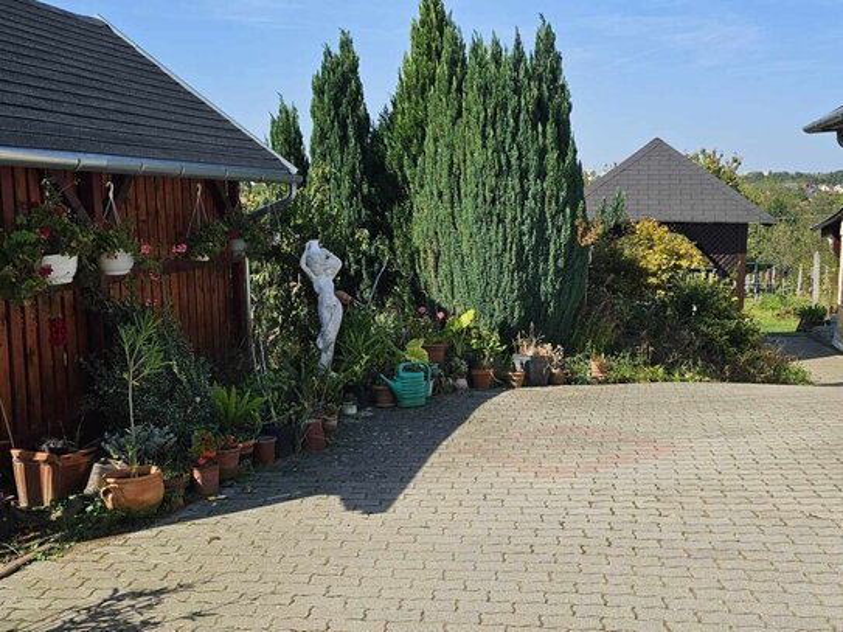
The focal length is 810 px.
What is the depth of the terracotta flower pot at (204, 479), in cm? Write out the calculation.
Edge pixels: (206, 462), (206, 496)
Physical size ≈ 26.5 cm
Apparent size = 496 − 462 = 34 px
Distance = focal length × physical size / apparent size = 810 × 26.5 / 34 = 631.3 cm
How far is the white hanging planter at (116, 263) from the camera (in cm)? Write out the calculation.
Edge pixels: (98, 263), (134, 263)
Physical size ≈ 28.9 cm
Apparent size = 134 − 98 = 36 px
Distance = focal length × physical size / apparent size = 810 × 28.9 / 36 = 650.2 cm
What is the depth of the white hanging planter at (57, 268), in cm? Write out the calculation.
Edge pixels: (40, 266), (77, 266)
Physical size ≈ 26.8 cm
Apparent size = 77 − 40 = 37 px
Distance = focal length × physical size / apparent size = 810 × 26.8 / 37 = 586.7 cm
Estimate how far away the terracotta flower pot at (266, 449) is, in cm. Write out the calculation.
Edge pixels: (265, 435), (265, 466)
Physical size ≈ 27.3 cm
Apparent size = 466 − 435 = 31 px
Distance = focal length × physical size / apparent size = 810 × 27.3 / 31 = 713.3 cm
